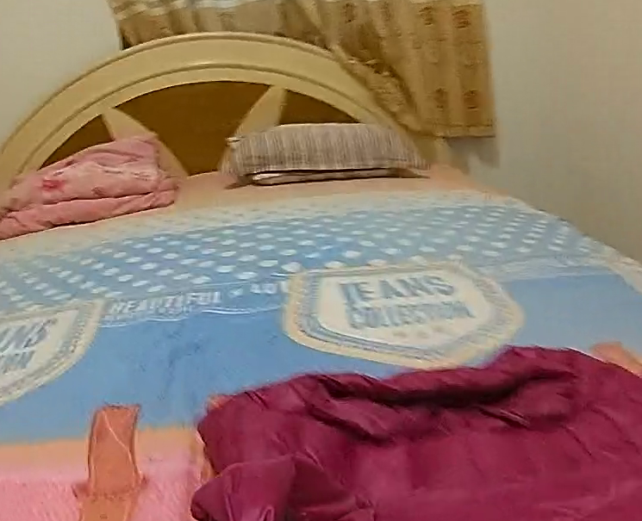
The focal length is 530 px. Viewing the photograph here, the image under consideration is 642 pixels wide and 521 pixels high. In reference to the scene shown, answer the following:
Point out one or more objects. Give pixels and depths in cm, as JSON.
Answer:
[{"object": "striped pillow", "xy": [323, 153], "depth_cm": 162.6}, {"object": "folded pink quilt", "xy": [90, 192], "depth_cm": 140.4}, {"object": "cream headboard", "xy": [202, 58], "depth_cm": 176.2}]

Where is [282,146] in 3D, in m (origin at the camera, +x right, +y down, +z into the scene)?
(-0.112, -0.354, 1.627)

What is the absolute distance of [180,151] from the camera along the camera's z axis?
184.2 cm

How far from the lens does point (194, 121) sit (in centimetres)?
182.0

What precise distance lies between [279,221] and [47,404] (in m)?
0.75

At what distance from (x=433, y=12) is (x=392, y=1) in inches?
6.26

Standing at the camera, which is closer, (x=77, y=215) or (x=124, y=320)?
(x=124, y=320)

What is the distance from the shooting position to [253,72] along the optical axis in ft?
5.92

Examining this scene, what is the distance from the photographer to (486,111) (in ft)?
6.52

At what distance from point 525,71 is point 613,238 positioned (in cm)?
75.3

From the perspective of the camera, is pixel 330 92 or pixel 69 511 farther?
pixel 330 92

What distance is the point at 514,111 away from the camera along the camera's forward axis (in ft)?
6.70

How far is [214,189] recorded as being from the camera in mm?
1648

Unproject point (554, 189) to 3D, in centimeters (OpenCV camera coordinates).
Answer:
(101.6, -34.2, 216.0)

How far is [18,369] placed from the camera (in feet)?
1.90

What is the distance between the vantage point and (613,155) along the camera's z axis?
186.0 centimetres

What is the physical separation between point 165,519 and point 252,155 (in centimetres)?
137.0

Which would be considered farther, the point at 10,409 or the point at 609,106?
the point at 609,106
